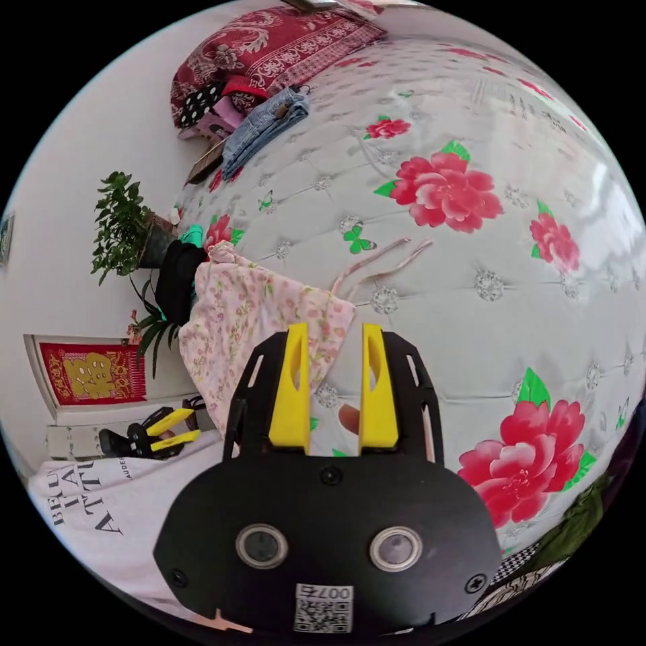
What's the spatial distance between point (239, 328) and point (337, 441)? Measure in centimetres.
26.2 cm
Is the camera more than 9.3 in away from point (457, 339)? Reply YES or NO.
NO
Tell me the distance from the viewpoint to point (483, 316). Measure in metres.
0.155 m
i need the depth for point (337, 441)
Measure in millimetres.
232 mm
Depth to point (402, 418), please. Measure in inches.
2.5 in
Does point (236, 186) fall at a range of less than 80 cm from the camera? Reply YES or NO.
YES
